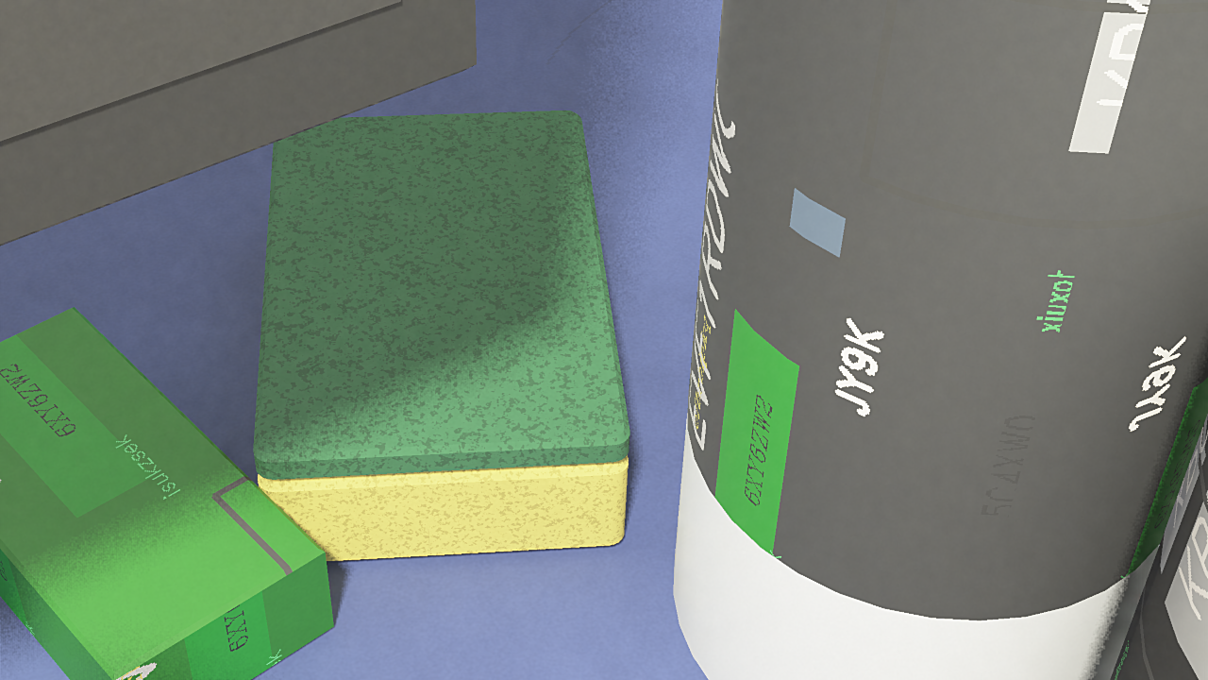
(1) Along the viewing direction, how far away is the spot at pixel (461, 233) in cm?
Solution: about 32.4 cm
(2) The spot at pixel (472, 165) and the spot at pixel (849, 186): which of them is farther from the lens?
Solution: the spot at pixel (472, 165)
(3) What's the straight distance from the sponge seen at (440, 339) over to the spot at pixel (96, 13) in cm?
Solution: about 15.3 cm
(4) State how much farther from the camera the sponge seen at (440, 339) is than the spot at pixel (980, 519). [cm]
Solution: about 7.1 cm
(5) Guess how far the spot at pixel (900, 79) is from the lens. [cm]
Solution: about 19.2 cm
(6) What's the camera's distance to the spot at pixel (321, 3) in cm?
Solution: about 16.7 cm
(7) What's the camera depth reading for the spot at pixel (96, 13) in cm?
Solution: about 15.3 cm
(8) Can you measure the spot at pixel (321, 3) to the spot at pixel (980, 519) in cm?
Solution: about 11.4 cm
